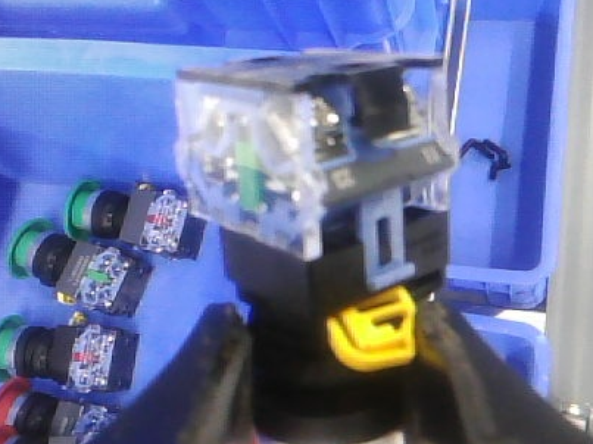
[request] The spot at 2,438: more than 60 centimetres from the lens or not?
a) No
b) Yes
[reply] a) No
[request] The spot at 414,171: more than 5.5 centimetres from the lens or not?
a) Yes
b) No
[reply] a) Yes
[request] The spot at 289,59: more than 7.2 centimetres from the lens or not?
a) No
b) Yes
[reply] b) Yes
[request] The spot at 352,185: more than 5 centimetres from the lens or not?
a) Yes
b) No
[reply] a) Yes
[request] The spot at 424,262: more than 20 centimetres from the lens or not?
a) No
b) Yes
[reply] a) No
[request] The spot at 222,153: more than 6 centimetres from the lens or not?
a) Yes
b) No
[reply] a) Yes
